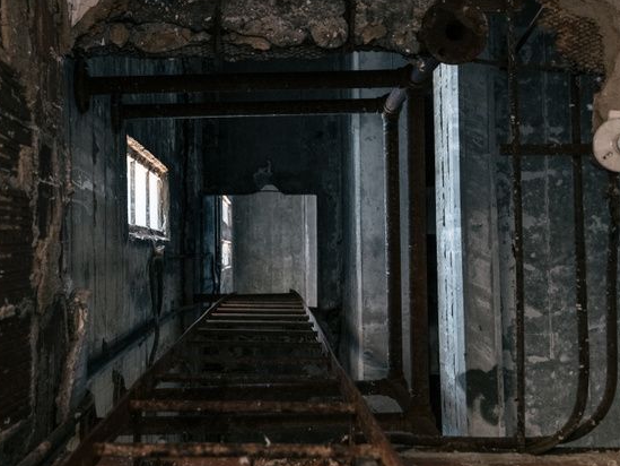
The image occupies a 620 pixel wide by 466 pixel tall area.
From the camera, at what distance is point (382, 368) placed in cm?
650

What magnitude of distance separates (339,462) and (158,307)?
3.60 metres

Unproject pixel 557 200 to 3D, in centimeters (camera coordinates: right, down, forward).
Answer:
(179, -24, 431)

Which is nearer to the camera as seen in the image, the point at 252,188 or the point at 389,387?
the point at 389,387

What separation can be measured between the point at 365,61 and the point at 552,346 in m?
3.62

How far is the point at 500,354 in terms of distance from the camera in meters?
4.32

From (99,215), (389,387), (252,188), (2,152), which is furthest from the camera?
(252,188)

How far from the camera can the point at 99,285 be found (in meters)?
3.25

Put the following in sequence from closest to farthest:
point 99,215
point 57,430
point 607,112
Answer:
point 57,430, point 607,112, point 99,215

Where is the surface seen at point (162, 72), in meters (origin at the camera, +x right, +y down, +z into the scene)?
(-1.48, -1.59, 5.61)

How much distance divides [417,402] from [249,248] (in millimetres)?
13113

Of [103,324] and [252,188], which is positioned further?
[252,188]

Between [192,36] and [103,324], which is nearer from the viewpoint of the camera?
[192,36]

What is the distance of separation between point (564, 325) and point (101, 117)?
11.5 ft

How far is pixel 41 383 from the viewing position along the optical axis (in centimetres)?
202

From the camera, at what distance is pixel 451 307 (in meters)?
4.63

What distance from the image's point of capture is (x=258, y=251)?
52.9ft

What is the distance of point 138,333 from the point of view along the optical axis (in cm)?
437

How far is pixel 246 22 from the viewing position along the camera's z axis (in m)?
2.46

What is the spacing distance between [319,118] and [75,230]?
19.1 feet

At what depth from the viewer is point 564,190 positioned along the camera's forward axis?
14.1ft

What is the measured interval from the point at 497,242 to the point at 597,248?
71cm

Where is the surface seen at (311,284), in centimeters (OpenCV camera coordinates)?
(1, 131, 1486)
